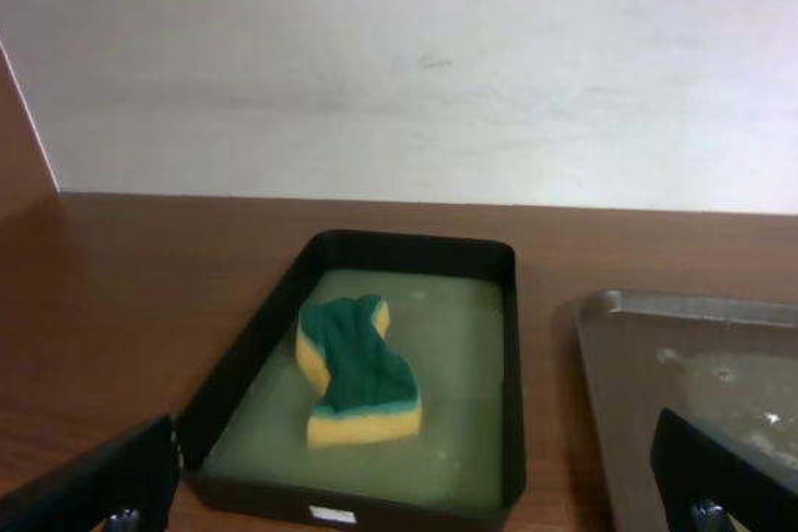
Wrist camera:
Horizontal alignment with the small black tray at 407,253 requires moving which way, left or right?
left
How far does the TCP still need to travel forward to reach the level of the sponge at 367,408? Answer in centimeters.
14.3 cm
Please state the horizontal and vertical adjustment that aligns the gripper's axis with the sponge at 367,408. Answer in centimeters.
3.0 cm to the left; 12.4 cm down
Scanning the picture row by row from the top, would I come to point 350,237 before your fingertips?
yes
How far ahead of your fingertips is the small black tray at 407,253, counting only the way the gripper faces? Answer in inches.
13.7 in
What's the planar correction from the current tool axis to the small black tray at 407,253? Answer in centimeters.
1.2 cm to the left; 11.8 cm down
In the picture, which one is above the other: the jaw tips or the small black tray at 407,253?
the small black tray at 407,253
